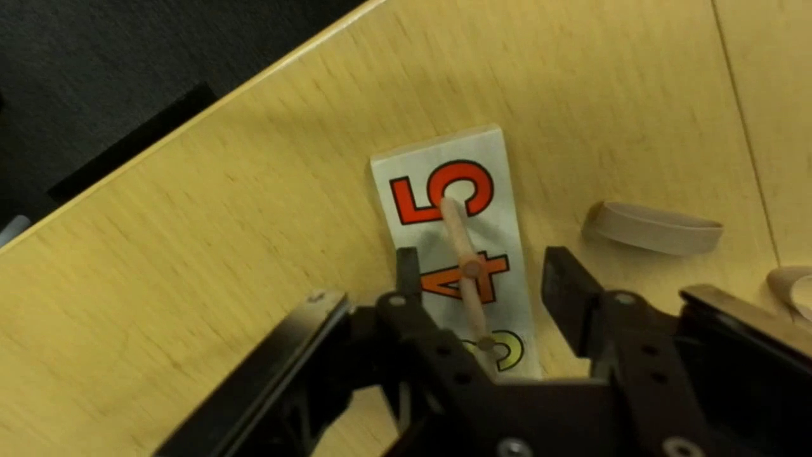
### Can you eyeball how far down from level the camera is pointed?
about 63 degrees

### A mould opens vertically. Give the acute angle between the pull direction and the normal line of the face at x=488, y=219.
about 4 degrees

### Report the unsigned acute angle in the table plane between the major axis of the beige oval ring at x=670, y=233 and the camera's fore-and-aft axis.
about 79 degrees

